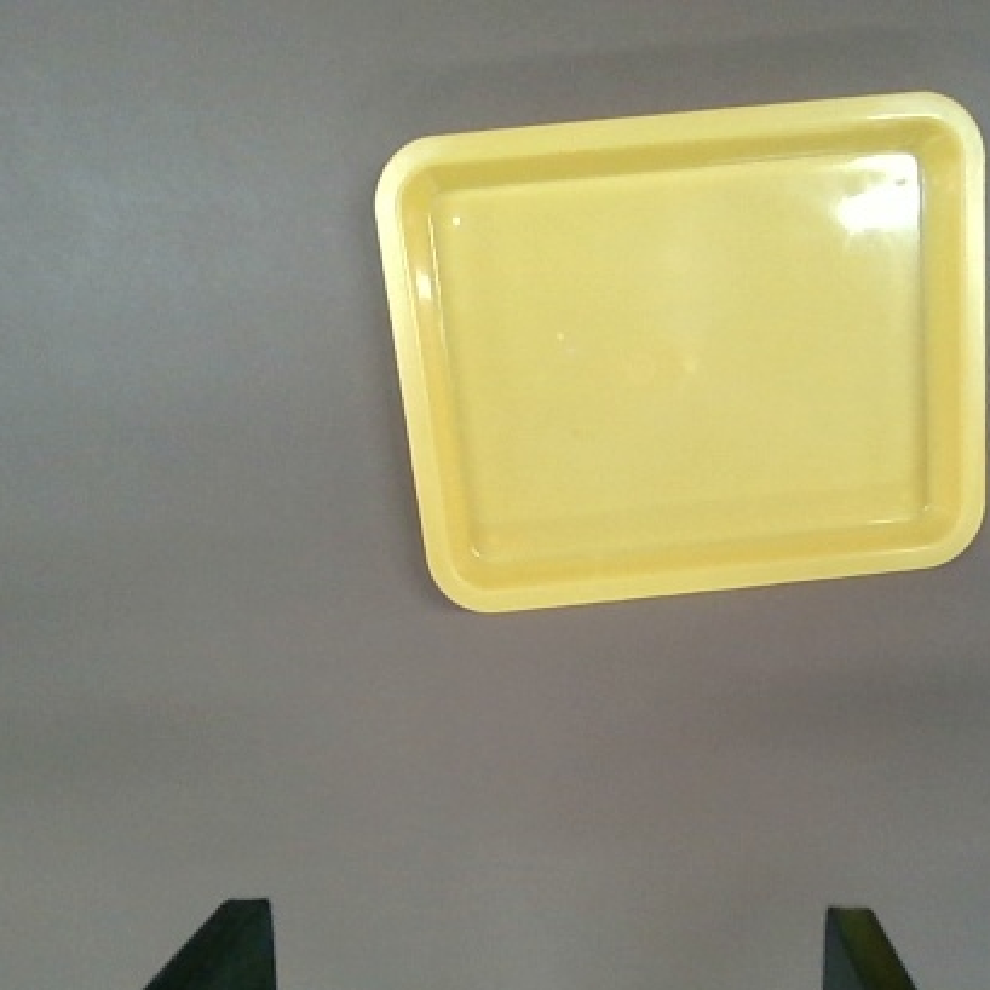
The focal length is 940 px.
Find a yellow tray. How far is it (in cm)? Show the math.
Pixel: (693, 332)
Edge pixels: (402, 380), (983, 322)
Span in the image = sqrt((983 - 402)^2 + (380 - 322)^2) = 584 px
Real span: about 33.3 cm
Distance from the camera = focal length * real span / span in the image = 940 * 33.3 / 584 = 53.6 cm
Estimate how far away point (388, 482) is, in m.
0.564
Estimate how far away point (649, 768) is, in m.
0.616
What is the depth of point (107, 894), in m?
0.621
